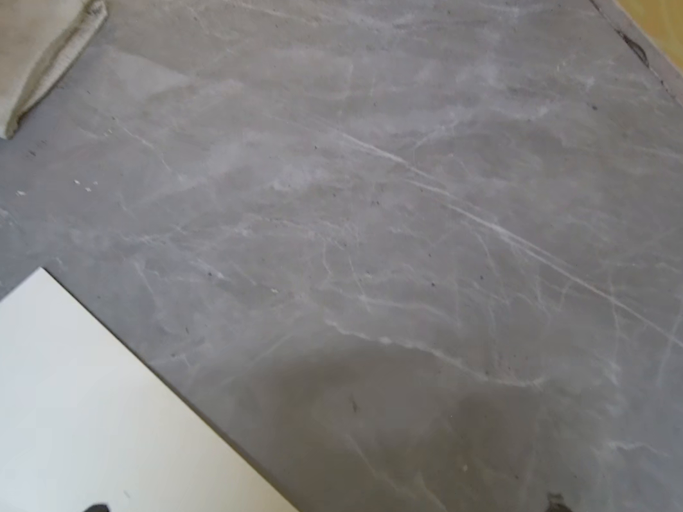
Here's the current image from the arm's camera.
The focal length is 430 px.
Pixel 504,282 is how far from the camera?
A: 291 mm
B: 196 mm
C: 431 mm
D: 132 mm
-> B: 196 mm
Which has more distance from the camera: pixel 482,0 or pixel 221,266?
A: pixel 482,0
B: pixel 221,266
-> A: pixel 482,0
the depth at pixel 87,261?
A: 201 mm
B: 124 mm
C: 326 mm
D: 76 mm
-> A: 201 mm
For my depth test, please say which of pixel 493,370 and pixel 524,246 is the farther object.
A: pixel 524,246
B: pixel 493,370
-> A: pixel 524,246
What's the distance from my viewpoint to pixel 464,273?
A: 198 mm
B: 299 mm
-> A: 198 mm
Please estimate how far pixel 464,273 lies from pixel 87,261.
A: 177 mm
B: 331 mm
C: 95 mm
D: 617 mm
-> A: 177 mm
